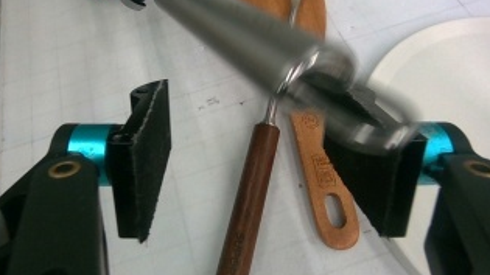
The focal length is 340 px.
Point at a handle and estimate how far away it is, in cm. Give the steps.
Position in the image: (234, 263)
Opposite edges: (236, 200), (263, 206)
Size in pixels = √((263 − 236)² + (206 − 200)²) = 28 px
Physical size ≈ 1.6 cm
Depth = focal length × physical size ÷ size in pixels = 340 × 1.6 ÷ 28 = 19.4 cm
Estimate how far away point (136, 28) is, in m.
0.286
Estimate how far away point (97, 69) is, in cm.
27.1
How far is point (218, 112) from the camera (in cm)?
24.2
